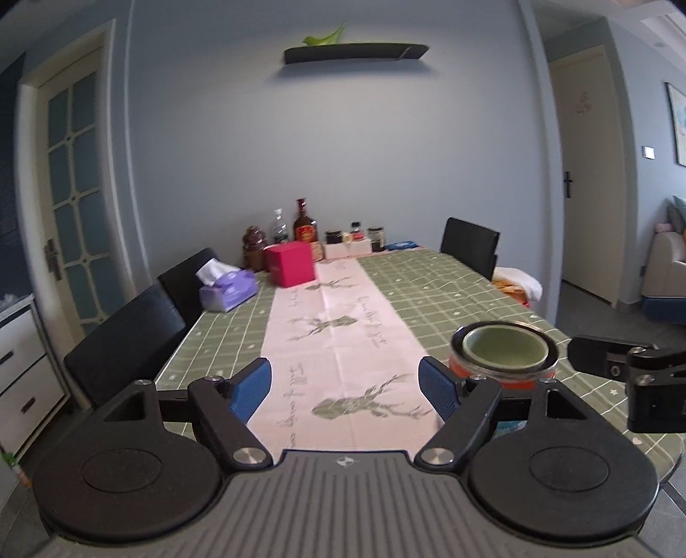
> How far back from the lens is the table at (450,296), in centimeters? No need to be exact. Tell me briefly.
77cm or so.
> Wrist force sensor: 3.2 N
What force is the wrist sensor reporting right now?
The wrist sensor is reporting a force of 3.2 N.
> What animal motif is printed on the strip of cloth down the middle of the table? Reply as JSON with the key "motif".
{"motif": "deer"}
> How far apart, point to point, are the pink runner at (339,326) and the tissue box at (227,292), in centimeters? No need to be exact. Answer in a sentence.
I'd say 35cm.
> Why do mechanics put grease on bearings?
Grease reduces friction and wear between the moving parts.
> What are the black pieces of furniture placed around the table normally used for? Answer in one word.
Sitting
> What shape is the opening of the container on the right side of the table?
The container's opening is round.
